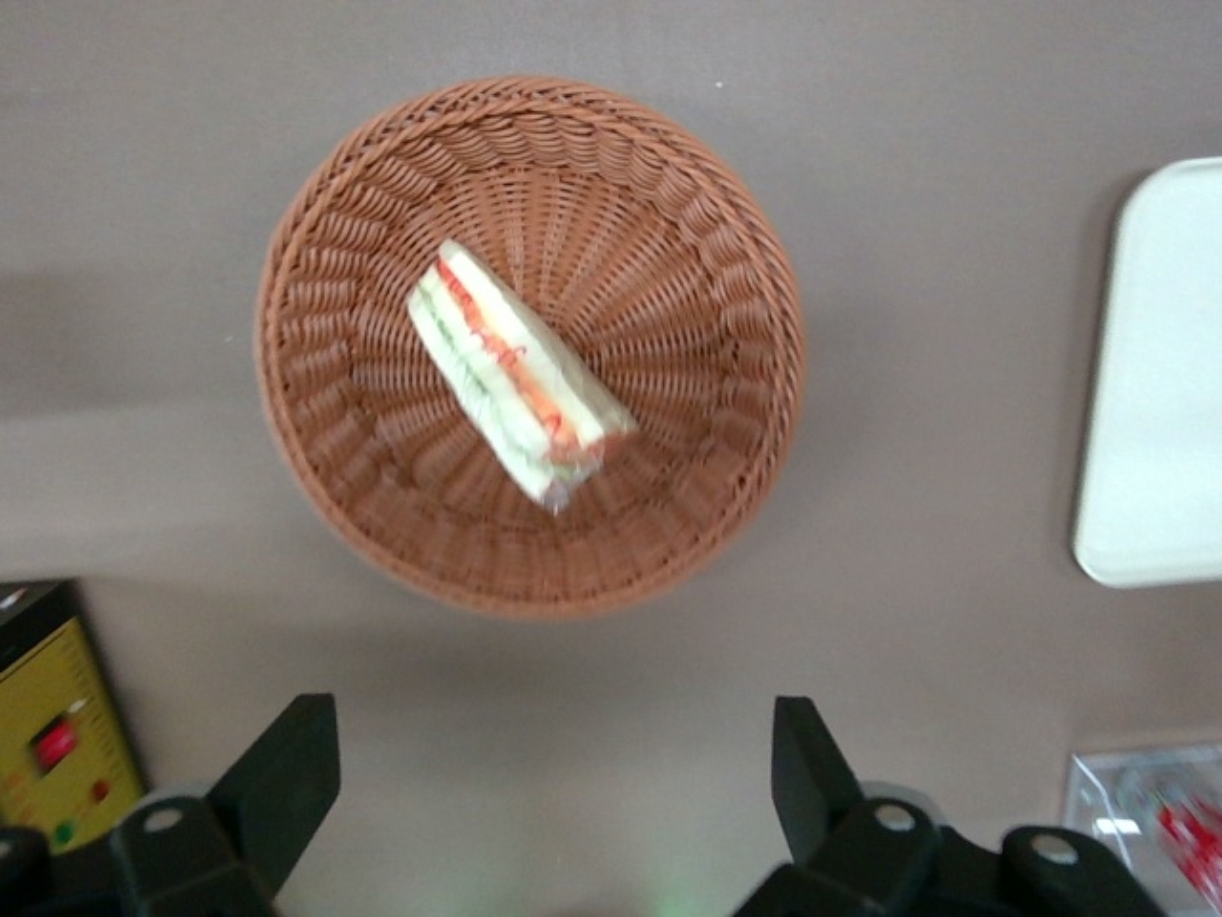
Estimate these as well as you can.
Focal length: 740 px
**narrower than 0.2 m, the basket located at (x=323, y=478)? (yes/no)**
No

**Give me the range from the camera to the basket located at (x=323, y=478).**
0.421 m, roughly.

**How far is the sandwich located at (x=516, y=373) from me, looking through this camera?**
0.354 m from the camera.

